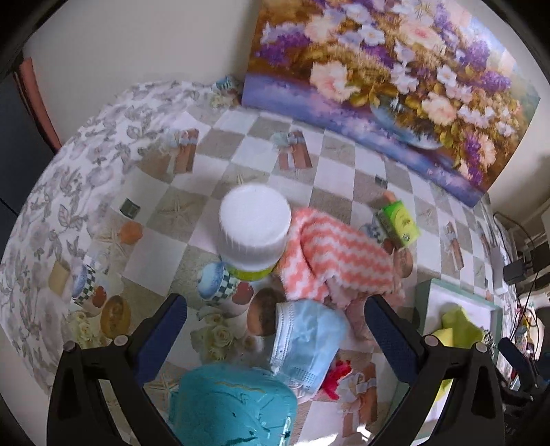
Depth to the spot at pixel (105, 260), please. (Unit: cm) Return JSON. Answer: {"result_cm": 19.2}
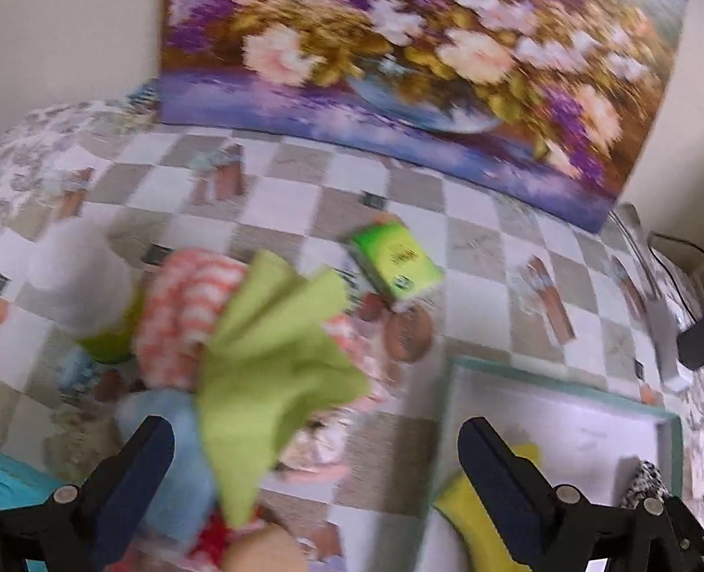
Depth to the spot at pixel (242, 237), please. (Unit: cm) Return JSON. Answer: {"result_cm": 28.6}
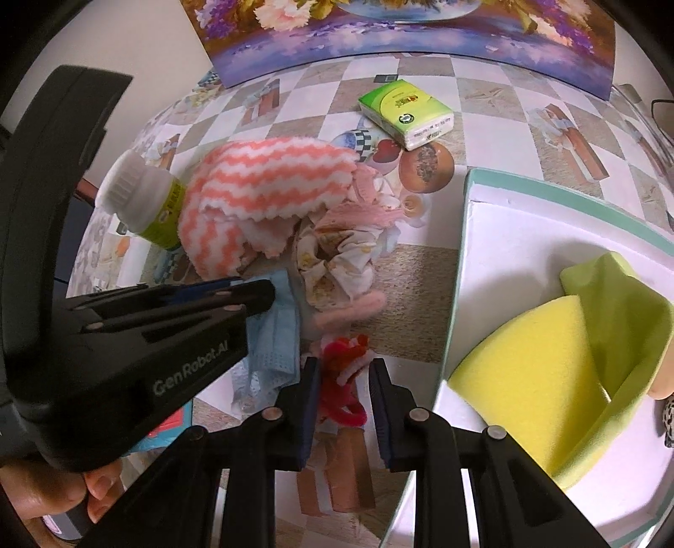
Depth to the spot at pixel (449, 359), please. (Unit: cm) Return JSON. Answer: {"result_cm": 12.4}
